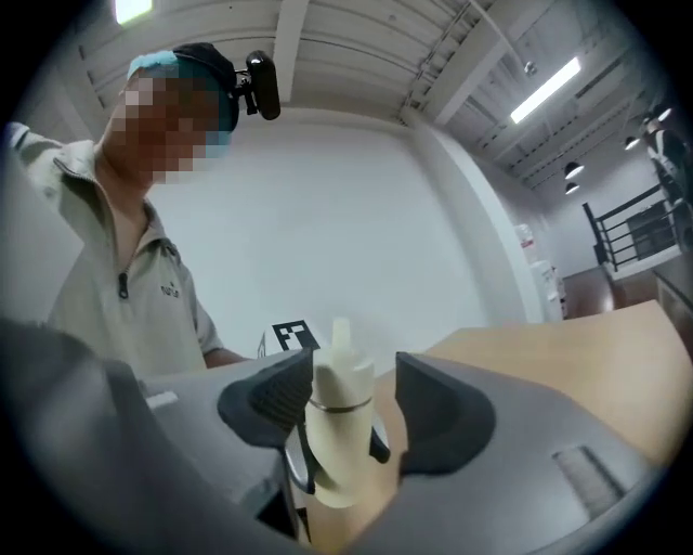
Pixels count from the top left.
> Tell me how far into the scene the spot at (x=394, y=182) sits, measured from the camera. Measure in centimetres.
103.1 centimetres.
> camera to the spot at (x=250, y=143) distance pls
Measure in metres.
0.811 metres.
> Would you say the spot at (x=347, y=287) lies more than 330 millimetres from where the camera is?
Yes.
